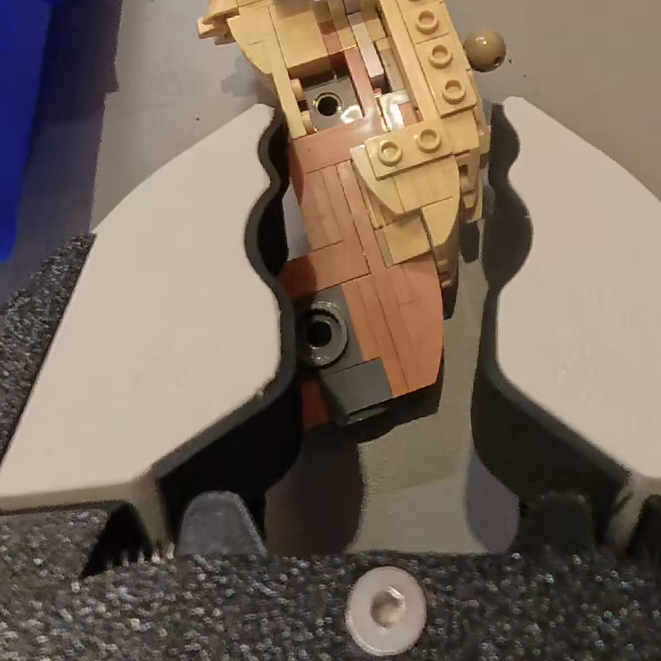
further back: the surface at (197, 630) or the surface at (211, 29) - the surface at (211, 29)
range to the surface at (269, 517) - 15cm
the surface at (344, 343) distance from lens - 13cm
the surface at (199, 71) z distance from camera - 17cm
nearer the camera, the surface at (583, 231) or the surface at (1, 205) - the surface at (583, 231)
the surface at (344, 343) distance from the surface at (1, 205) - 7cm
